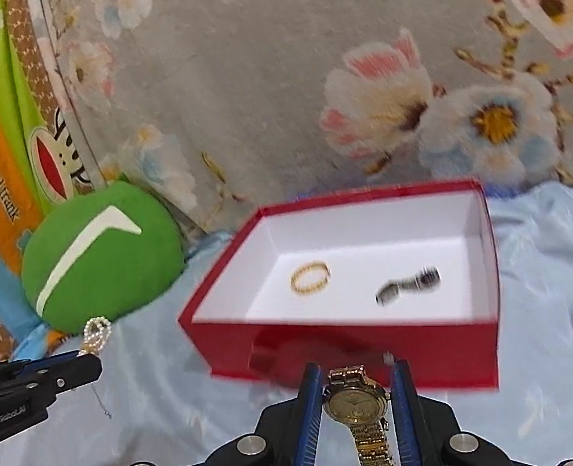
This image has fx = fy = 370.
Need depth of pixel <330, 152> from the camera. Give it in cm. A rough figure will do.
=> approximately 59 cm
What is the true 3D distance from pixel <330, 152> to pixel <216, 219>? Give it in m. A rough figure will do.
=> approximately 0.28 m
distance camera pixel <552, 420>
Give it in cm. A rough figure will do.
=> approximately 22 cm
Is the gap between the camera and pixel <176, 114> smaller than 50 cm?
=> no
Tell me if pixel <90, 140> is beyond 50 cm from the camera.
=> yes
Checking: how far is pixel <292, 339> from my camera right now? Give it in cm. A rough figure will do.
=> approximately 33 cm
